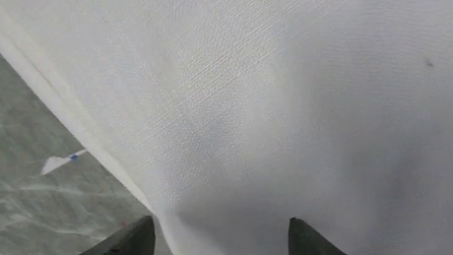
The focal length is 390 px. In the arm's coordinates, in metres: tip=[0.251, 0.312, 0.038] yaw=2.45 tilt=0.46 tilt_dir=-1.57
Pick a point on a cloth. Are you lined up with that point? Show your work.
Cloth: pixel (347, 89)
Where the gripper would land: (236, 199)
Error right in the image ≈ 0.039 m
Error up in the image ≈ 0.052 m
Image right, in the arm's axes = (cos(yaw), sin(yaw)) = (cos(2.45), sin(2.45)) = (-0.770, 0.638)
Image up, in the arm's axes = (-sin(yaw), cos(yaw)) = (-0.638, -0.770)
Move = error right × image right + error up × image up = 0.039 × (-0.770, 0.638) + 0.052 × (-0.638, -0.770) = (-0.063, -0.015) m
New position = tip + move = (0.251, 0.312) + (-0.063, -0.015) = (0.188, 0.297) m
Distance to move = √((-0.063)² + (-0.015)²) = 0.065 m
Lined up (within 0.02 m)? 0.065 ≥ 0.02, so no
